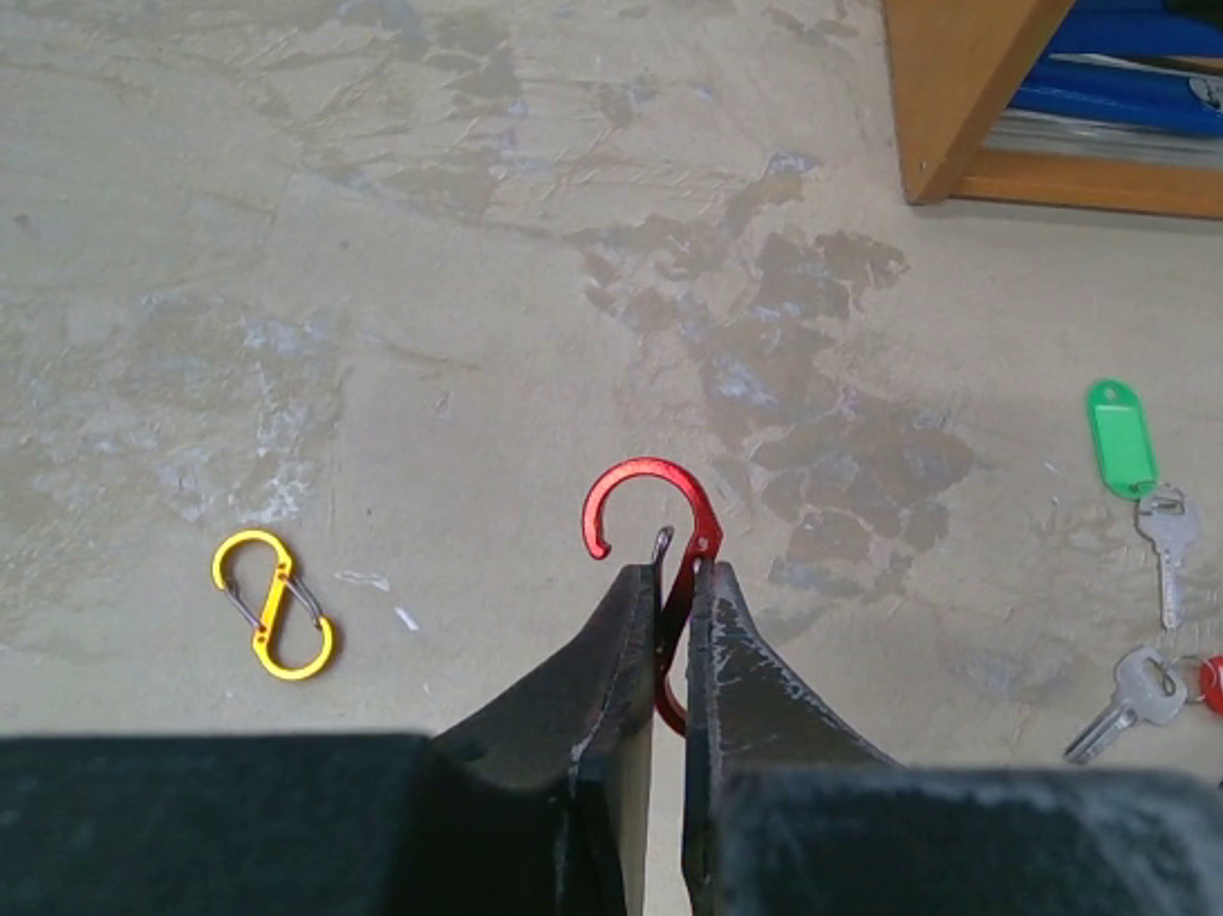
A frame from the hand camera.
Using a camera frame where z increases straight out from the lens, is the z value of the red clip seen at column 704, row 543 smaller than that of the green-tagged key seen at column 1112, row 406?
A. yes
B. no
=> A. yes
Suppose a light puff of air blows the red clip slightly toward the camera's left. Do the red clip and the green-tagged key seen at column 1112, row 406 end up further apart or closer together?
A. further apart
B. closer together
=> A. further apart
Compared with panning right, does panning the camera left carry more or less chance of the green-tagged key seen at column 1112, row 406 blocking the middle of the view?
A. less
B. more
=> A. less
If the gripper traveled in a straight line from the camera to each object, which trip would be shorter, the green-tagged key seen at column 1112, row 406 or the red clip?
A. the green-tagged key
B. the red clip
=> B. the red clip
